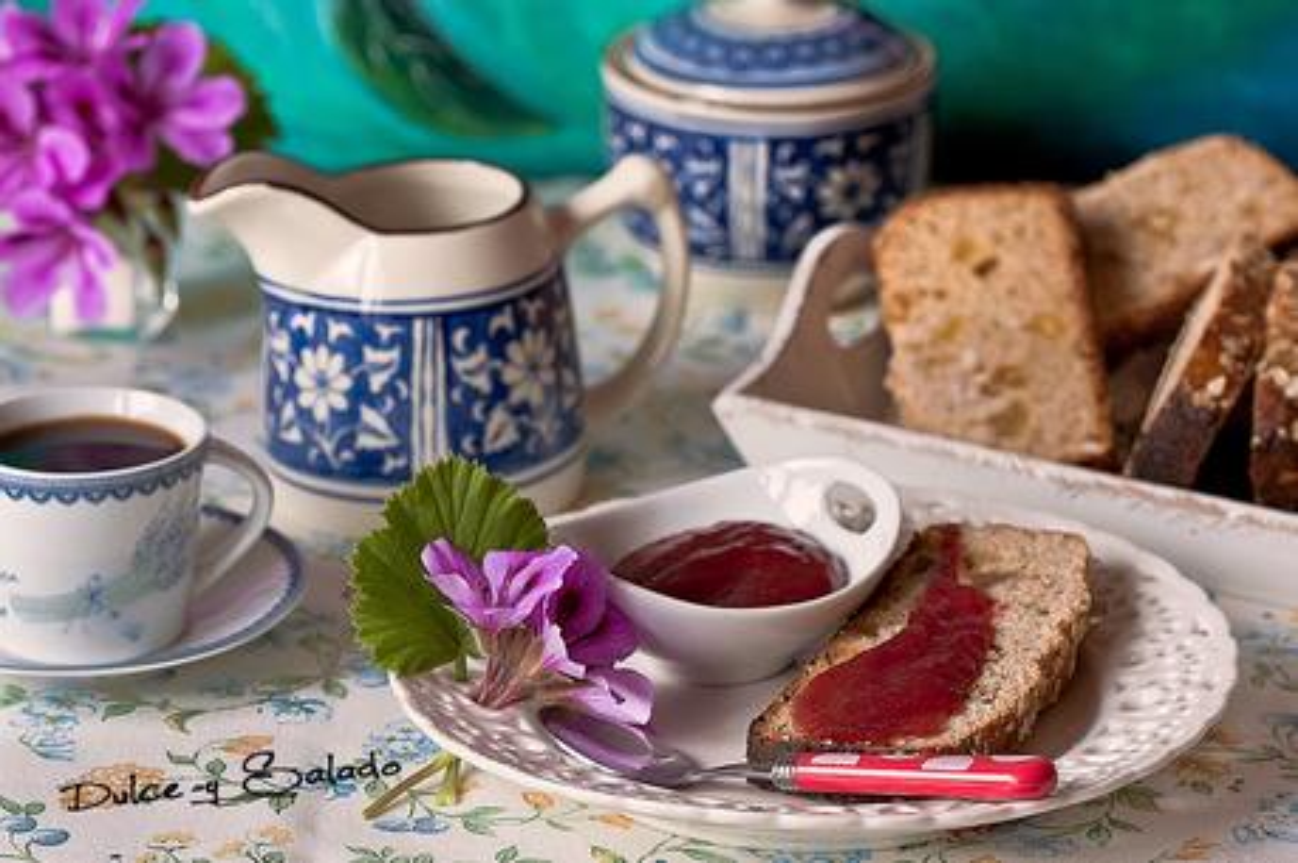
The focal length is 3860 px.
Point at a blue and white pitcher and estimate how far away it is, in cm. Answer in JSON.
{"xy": [428, 323], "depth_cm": 115.4}
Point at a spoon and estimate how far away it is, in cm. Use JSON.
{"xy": [807, 768], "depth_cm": 99.4}
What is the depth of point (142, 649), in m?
1.085
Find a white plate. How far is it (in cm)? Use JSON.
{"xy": [1084, 731], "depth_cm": 104.0}
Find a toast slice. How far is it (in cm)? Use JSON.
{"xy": [1013, 652], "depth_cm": 104.6}
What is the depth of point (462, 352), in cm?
116.0
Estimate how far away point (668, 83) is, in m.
1.385
